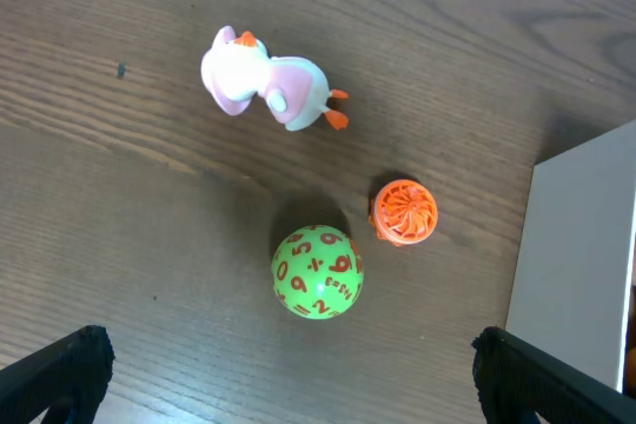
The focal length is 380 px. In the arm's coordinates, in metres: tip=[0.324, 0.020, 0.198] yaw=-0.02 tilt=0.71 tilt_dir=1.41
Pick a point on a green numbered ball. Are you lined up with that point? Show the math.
Green numbered ball: pixel (316, 266)
Spot straight below the gripper: (252, 321)
Offset right in the picture ≈ 0.037 m
Offset up in the picture ≈ 0.036 m
Picture right, in the arm's axes = (cos(yaw), sin(yaw)) = (cos(-0.02), sin(-0.02)) = (1.000, -0.020)
Picture up, in the arm's axes = (-sin(yaw), cos(yaw)) = (0.020, 1.000)
Move = offset right × picture right + offset up × picture up = 0.037 × (1.000, -0.020) + 0.036 × (0.020, 1.000) = (0.038, 0.035) m
New position = tip + move = (0.324, 0.020) + (0.038, 0.035) = (0.362, 0.055) m
Distance to move = √(0.038² + 0.035²) = 0.052 m
Lined up (within 0.02 m)? 0.052 ≥ 0.02, so no
